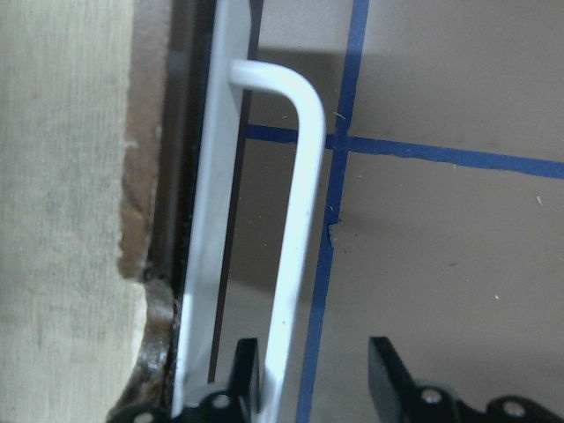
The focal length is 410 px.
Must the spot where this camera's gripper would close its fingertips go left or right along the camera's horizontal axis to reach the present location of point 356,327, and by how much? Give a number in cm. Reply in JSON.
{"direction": "right", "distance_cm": 3.8}

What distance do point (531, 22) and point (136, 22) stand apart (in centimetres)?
22.6

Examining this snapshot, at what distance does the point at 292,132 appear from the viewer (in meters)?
0.270

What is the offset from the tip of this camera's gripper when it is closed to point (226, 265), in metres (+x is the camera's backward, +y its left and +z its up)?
(-0.019, 0.037, 0.035)

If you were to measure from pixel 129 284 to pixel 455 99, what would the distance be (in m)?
0.208

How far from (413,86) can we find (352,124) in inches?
1.67

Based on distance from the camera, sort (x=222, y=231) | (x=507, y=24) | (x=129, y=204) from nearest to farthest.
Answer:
(x=129, y=204) → (x=222, y=231) → (x=507, y=24)

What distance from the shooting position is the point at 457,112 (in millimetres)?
245

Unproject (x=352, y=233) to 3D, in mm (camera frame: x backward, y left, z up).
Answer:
(-270, -46, -13)

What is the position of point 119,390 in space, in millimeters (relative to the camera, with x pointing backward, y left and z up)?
(-188, 75, -82)

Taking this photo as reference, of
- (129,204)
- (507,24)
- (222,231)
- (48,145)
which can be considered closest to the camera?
(129,204)

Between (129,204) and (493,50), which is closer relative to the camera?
(129,204)

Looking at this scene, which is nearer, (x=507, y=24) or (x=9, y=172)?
(x=9, y=172)

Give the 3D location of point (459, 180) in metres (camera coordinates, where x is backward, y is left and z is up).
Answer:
(-0.250, -0.108, 0.020)

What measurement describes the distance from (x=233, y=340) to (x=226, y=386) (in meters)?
0.186

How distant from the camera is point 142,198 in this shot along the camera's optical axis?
4.41 inches

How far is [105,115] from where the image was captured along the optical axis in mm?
169

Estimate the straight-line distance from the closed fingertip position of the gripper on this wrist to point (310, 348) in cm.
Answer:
13.3

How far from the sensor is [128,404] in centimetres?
12.4

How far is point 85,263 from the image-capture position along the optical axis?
0.593 feet

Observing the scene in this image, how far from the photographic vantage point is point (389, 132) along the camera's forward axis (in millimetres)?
256

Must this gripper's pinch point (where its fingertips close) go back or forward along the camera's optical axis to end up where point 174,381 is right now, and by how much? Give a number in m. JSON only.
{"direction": "back", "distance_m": 0.031}

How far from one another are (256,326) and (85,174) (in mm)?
169

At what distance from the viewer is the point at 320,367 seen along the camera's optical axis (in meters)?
0.289

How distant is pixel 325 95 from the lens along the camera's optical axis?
26.2 centimetres

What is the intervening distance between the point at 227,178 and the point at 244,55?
1.59 inches

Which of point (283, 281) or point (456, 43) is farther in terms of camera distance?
point (456, 43)
